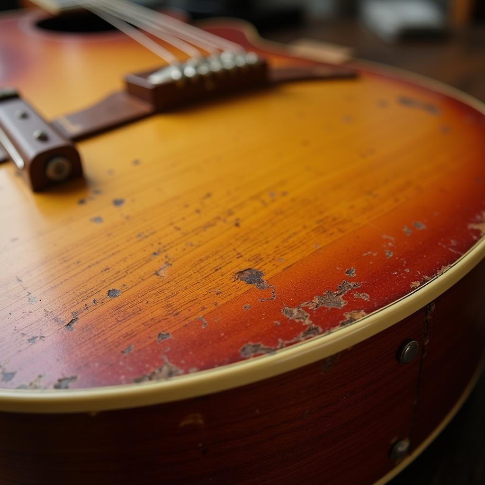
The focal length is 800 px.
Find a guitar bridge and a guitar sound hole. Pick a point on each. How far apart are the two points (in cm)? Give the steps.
Guitar bridge: pixel (198, 80), depth ≈ 52.9 cm
Guitar sound hole: pixel (76, 23), depth ≈ 72.9 cm
Gap across the image ≈ 15.5 cm
Depth gap = 72.9 − 52.9 = 20.0 cm
Total distance = √(gap across the image² + depth gap²) = √(15.5² + 20.0²) = 25.3 cm
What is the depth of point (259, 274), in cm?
38.5
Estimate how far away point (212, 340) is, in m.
0.359
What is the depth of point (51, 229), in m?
0.413
